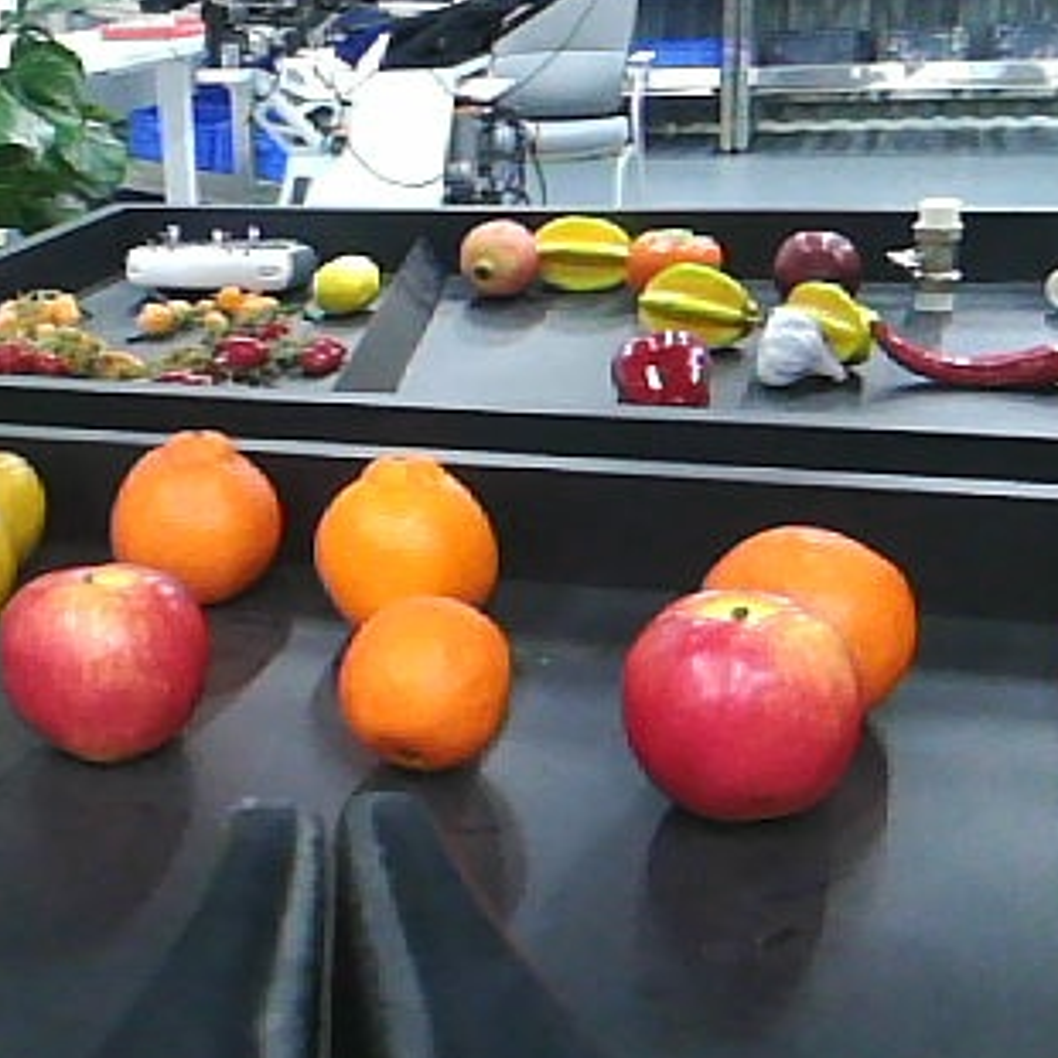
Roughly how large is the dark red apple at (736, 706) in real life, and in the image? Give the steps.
Real size ≈ 9.3 cm
Edges: (622, 706), (861, 706)
Apparent size = 861 - 622 = 239 px
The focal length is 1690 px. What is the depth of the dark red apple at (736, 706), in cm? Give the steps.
Distance from the camera = focal length * real size / apparent size = 1690 * 9.3 / 239 = 65.8 cm
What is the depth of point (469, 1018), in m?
0.087
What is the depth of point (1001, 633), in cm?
86.8
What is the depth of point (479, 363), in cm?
141.8
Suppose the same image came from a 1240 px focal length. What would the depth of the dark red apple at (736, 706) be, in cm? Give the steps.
Distance from the camera = focal length * real size / apparent size = 1240 * 9.3 / 239 = 48.3 cm
